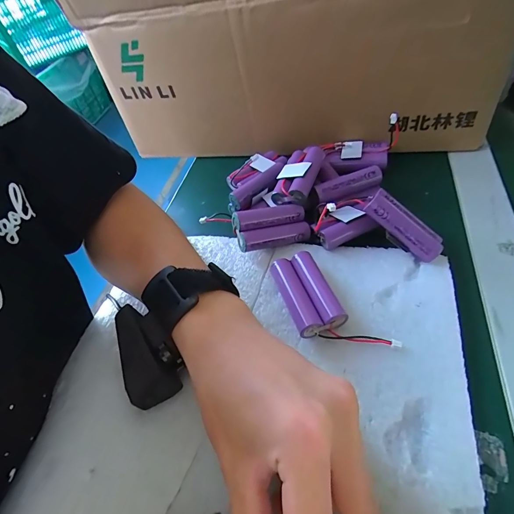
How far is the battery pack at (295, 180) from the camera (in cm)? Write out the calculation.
Edges: (311, 146), (286, 203)
Actual size ~ 6.0 cm
Size in the image = sqrt((311 - 286)**2 + (203 - 146)**2) = 62 px
Focal length ~ 330 px
Depth = focal length * actual size / size in the image = 330 * 6.0 / 62 = 31.9 cm
